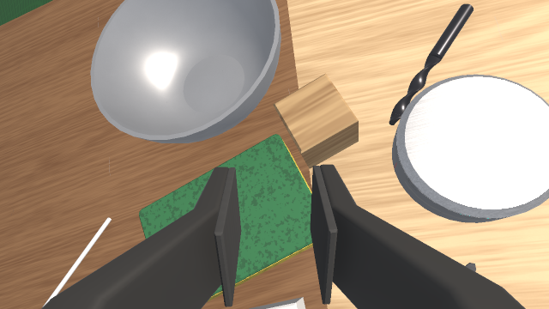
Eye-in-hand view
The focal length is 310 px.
Input: In this image, which is closer: the bowl at pixel (184, 66) or the sponge at pixel (262, 208)?
Output: The sponge.
Input: The block at pixel (318, 120) and the surface at (6, 88): which is further from the camera?
Output: The surface at (6, 88).
Input: Depth reading at the can at pixel (474, 148)?
Output: 168 mm.
Input: Which object, the surface at (133, 215) or the surface at (304, 94), has more distance to the camera?
Output: The surface at (133, 215).
Input: Tell me: the surface at (292, 119) or the surface at (193, 60), which is nearer the camera?
Output: The surface at (292, 119).
Input: Which lies at a shorter distance from the camera: the surface at (384, 139) or the surface at (44, 123)?
Output: The surface at (384, 139).
Input: what is distance between the block at pixel (318, 120) and the can at pixel (474, 148)
Output: 87 mm.
